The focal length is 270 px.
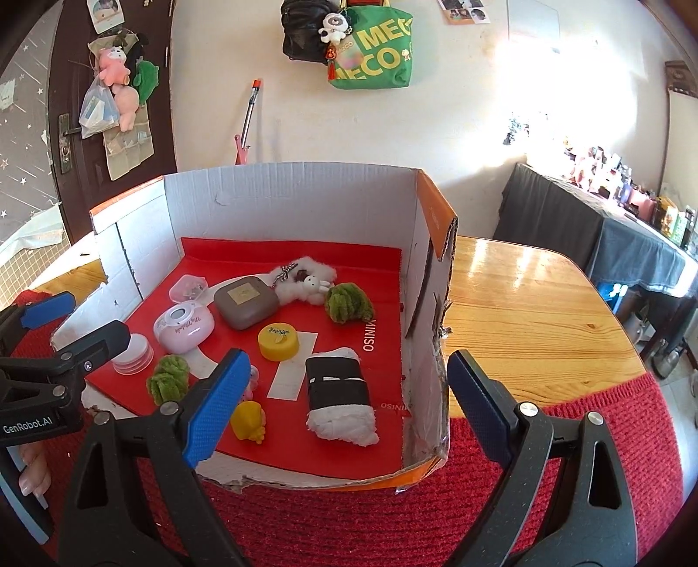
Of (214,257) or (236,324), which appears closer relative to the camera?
(236,324)

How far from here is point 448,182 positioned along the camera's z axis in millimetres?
1123

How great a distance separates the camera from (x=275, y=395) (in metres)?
0.155

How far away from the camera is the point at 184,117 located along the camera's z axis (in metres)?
1.110

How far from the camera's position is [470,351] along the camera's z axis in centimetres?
19.6

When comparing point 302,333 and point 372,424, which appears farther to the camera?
point 302,333

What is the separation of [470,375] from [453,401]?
87mm

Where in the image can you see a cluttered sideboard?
(611, 227)

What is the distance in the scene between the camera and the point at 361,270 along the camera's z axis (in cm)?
26.9

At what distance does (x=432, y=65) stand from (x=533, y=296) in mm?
1094

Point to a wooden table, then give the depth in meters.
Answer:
[524, 305], 0.241 meters

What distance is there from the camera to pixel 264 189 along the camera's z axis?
0.809 ft

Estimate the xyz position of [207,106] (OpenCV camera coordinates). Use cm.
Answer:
(-73.3, -91.2, 106.7)

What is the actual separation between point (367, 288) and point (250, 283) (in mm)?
106

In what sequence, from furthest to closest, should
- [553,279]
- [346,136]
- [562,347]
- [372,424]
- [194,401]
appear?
[346,136] > [553,279] > [562,347] > [372,424] > [194,401]

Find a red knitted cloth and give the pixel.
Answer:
[349,524]

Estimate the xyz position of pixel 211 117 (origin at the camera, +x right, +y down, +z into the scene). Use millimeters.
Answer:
(-709, -848, 1104)

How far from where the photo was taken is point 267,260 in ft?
0.916

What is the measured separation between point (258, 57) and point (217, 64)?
24.0 cm

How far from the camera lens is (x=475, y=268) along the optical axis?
298 mm
